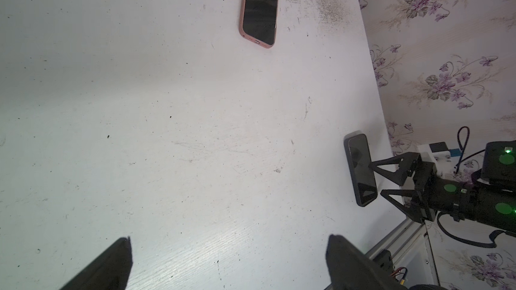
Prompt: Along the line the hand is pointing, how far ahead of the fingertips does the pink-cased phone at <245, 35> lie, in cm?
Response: 33.2 centimetres

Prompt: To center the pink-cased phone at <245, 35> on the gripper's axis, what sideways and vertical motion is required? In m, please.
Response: Right: 0.031 metres / up: 0.073 metres

